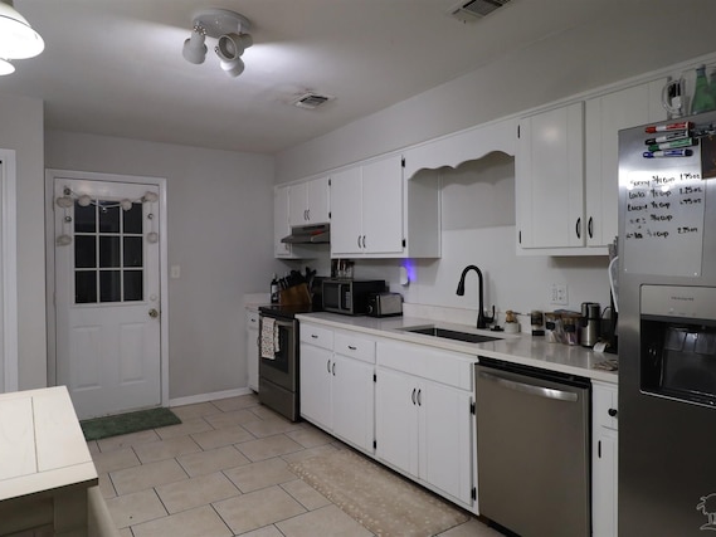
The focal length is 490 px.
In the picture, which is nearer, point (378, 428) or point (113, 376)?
point (378, 428)

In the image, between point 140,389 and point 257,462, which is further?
point 140,389

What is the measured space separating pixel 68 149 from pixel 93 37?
213cm

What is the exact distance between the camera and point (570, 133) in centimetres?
238

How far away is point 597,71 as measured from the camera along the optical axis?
7.52ft

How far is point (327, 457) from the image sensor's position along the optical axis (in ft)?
11.3

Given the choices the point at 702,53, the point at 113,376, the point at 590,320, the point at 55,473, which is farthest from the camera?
the point at 113,376

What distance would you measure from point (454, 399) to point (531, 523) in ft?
2.18

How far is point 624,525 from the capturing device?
179 cm

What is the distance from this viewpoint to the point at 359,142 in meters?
3.95

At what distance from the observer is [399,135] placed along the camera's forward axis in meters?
3.54

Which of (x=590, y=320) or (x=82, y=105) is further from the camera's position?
(x=82, y=105)

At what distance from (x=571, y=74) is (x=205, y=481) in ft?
10.3

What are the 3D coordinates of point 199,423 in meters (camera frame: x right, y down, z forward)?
(-1.36, 1.33, 4.23)

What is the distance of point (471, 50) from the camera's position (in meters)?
2.65

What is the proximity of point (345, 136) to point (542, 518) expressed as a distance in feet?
10.2

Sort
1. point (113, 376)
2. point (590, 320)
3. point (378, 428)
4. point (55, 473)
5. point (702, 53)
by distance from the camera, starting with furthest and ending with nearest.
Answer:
point (113, 376)
point (378, 428)
point (590, 320)
point (702, 53)
point (55, 473)

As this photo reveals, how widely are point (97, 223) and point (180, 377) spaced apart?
163cm

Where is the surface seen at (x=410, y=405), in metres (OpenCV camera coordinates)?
(0.31, 0.81, 2.91)

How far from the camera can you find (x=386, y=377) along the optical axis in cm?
310

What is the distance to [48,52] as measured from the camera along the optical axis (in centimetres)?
267

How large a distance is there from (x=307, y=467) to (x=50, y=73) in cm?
294

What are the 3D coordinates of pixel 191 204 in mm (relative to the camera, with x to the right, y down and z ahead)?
(-1630, -630, 4833)
